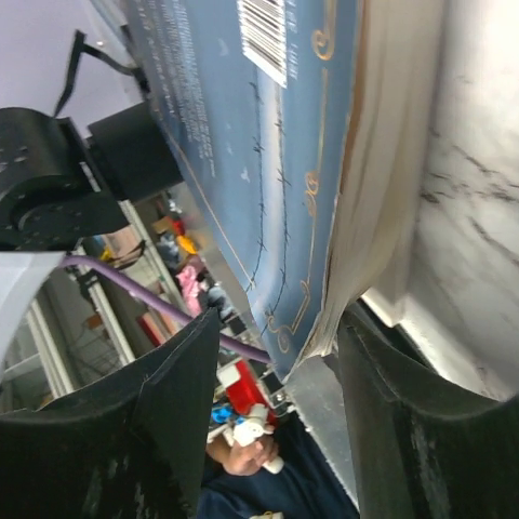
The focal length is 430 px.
How far is the book at (292, 103) beyond where the jaws currently end, along the gripper axis?
(A) 19 millimetres
(B) 9 millimetres
=> B
